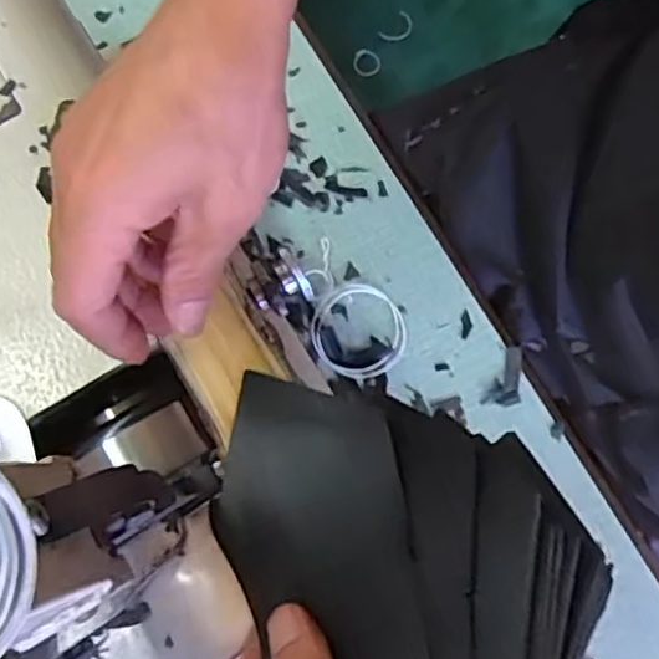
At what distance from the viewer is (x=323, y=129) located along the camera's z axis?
1.644ft

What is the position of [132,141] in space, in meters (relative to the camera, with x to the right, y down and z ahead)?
(-0.063, -0.060, 0.232)

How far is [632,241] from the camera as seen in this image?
41.9 centimetres

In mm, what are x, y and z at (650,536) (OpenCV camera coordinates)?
(192, 121, 475)

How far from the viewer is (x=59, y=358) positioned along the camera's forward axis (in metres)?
0.33

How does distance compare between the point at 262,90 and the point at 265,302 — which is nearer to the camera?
the point at 262,90

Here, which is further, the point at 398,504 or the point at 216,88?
the point at 398,504

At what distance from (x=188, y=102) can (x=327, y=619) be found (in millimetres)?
182

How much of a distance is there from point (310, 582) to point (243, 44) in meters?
0.19

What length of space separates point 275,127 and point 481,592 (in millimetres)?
163

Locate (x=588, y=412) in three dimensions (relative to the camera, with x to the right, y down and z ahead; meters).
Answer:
(0.157, 0.048, 0.469)

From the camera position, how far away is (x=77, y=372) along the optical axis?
0.32 m

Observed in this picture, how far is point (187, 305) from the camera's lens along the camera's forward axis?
28.6cm

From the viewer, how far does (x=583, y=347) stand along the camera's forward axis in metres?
0.47

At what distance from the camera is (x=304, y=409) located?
0.32 meters

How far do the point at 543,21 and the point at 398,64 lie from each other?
33.2 centimetres

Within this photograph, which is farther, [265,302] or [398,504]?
[265,302]

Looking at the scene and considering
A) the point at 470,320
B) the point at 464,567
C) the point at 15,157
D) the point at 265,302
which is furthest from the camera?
the point at 470,320

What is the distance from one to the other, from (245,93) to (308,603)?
0.18m

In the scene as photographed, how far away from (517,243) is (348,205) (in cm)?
11.3

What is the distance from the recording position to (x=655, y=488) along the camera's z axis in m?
0.46

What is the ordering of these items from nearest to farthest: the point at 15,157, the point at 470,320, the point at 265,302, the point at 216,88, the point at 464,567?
the point at 216,88, the point at 464,567, the point at 15,157, the point at 265,302, the point at 470,320

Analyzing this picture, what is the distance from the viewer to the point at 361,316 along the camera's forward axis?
477 mm
